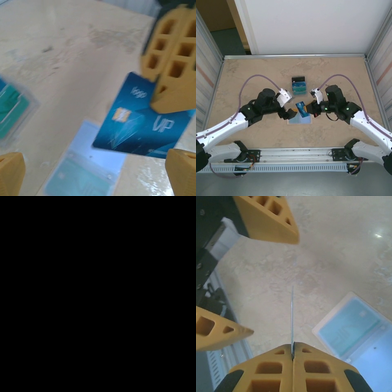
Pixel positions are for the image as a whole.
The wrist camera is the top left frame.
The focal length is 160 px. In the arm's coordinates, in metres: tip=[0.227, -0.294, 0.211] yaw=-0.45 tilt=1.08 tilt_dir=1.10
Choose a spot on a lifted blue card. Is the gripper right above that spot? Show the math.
Lifted blue card: pixel (144, 123)
Where the gripper would land: (88, 193)
Gap right in the picture ≈ 0.035 m
Gap up in the picture ≈ 0.025 m
Picture right, in the arm's axes = (cos(yaw), sin(yaw)) = (cos(-0.45), sin(-0.45)) = (0.900, -0.435)
Picture up, in the arm's axes = (-sin(yaw), cos(yaw)) = (0.435, 0.900)
Move = gap right × picture right + gap up × picture up = 0.035 × (0.900, -0.435) + 0.025 × (0.435, 0.900) = (0.042, 0.007) m
New position = tip + move = (0.227, -0.294) + (0.042, 0.007) = (0.269, -0.287) m
Length of the move = √(0.042² + 0.007²) = 0.043 m
Lined up (within 0.02 m)? 0.043 ≥ 0.02, so no
